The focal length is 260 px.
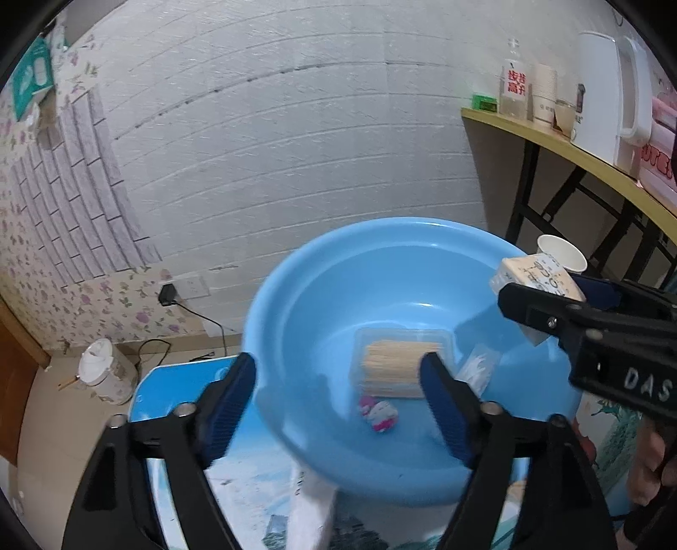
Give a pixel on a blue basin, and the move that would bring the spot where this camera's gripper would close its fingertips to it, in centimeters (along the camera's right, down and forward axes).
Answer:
[338,296], offset (0.1, -2.5, 13.2)

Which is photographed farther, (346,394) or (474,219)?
(474,219)

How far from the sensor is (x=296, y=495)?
0.486 ft

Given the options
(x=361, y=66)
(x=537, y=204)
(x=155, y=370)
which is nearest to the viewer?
(x=155, y=370)

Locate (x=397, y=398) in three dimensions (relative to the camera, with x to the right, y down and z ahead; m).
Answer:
(0.052, 0.099, 0.211)

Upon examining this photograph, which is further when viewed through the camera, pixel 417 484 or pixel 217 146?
pixel 217 146

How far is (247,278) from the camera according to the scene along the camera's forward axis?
766mm

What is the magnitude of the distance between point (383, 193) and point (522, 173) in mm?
393

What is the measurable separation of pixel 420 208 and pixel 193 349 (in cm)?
99.1

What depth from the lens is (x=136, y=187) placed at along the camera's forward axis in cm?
50.5

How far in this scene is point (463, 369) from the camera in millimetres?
183

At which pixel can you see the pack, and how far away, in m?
(538, 275), 0.112 m

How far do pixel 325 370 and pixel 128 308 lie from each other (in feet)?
3.196

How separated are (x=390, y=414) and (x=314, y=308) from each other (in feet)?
0.387

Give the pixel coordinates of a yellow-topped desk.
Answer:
[550, 140]

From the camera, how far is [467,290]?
253 mm

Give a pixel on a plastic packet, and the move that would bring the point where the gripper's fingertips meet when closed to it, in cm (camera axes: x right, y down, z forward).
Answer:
(478, 368), offset (11.0, 2.9, 4.5)

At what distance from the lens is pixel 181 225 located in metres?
0.611

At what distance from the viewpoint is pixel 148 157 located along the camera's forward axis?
1.520 feet

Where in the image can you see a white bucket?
[105, 372]

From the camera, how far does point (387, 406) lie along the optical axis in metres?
0.196

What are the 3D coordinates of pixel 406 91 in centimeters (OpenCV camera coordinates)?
(15.9, -44.9, 45.8)
